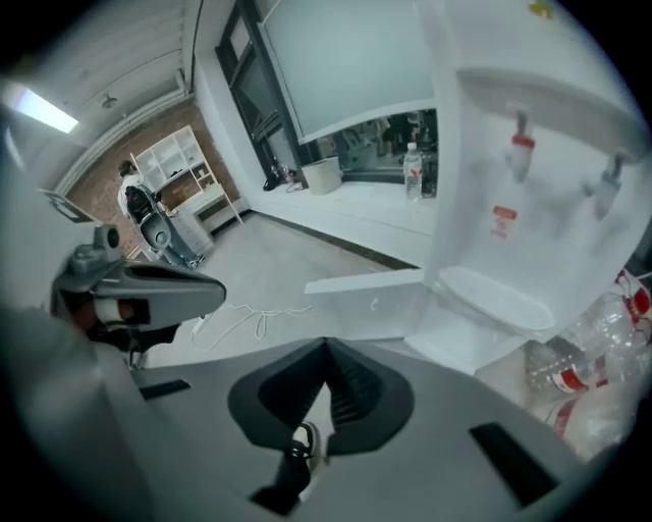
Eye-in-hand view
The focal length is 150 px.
camera range to the surface at [235, 207] - 2552 mm.
depth of the surface at [358, 194] - 817 mm.
spatial distance the surface at [286, 178] to the surface at [330, 201] - 898 mm.
the surface at [330, 201] z-depth - 890 mm.
